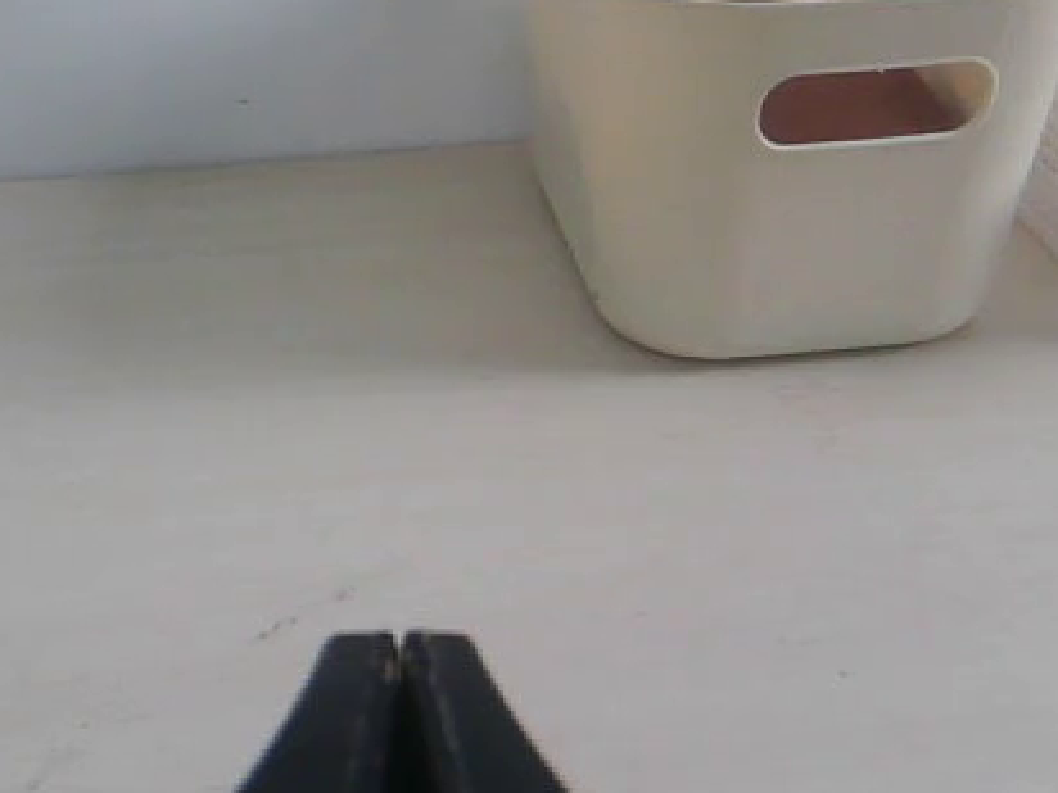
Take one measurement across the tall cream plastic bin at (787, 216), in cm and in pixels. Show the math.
Actual size ≈ 21.3 cm
Edges: (536, 111), (1056, 85)
Size in pixels = sqrt((1056 - 536)^2 + (111 - 85)^2) = 521 px
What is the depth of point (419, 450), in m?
0.452
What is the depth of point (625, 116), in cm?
45.7
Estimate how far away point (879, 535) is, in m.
0.402
